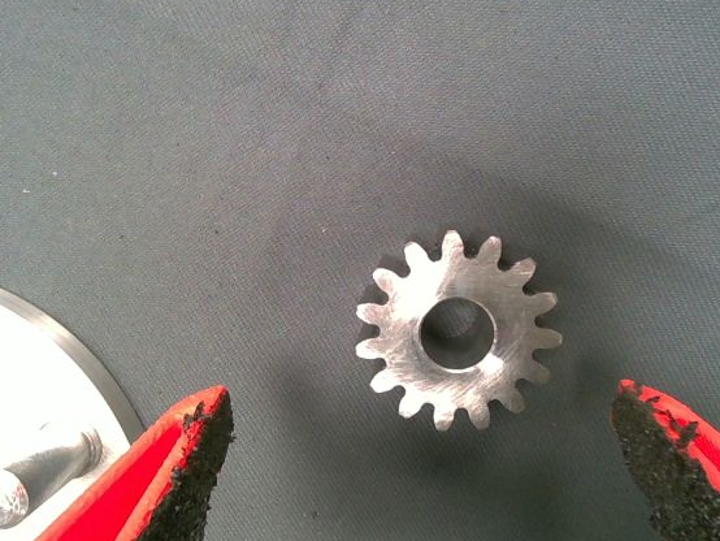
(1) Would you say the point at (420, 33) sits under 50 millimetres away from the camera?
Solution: No
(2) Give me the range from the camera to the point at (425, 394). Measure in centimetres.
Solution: 11.3 centimetres
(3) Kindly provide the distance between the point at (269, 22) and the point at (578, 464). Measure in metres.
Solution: 0.133 metres
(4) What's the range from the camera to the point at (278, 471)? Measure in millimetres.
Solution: 134 millimetres
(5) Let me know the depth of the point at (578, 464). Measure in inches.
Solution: 4.9 inches
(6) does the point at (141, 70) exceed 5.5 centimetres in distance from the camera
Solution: Yes
